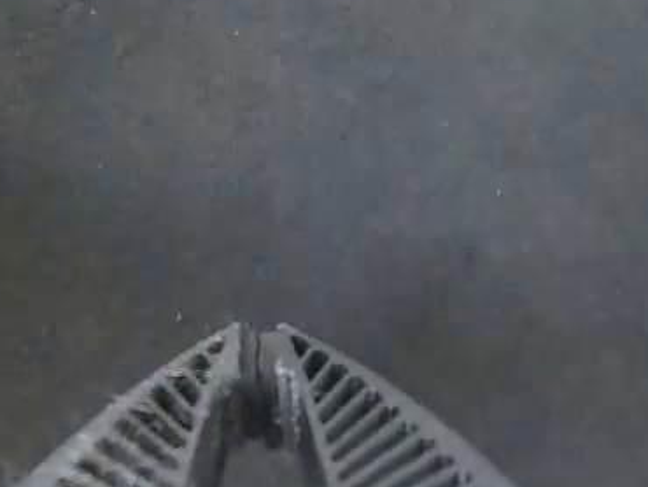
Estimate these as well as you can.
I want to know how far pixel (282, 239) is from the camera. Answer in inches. 7.4 in.
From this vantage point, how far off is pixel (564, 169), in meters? 0.195 m.
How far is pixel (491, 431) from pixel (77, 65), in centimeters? 13.9 cm.
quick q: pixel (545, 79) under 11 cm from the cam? No.
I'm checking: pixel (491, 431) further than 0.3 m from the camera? No.
